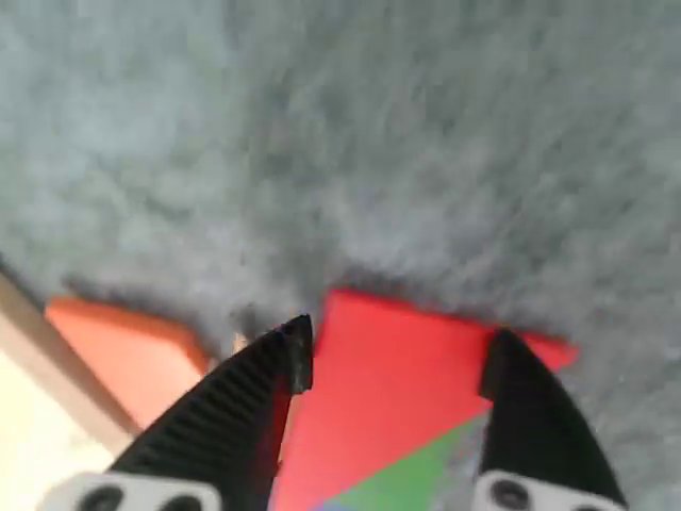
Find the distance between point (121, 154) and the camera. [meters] 0.112
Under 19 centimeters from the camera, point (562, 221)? Yep.
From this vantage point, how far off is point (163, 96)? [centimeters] 10.5
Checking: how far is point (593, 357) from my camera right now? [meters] 0.128
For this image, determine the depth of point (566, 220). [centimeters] 11.1
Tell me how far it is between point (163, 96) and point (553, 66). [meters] 0.081
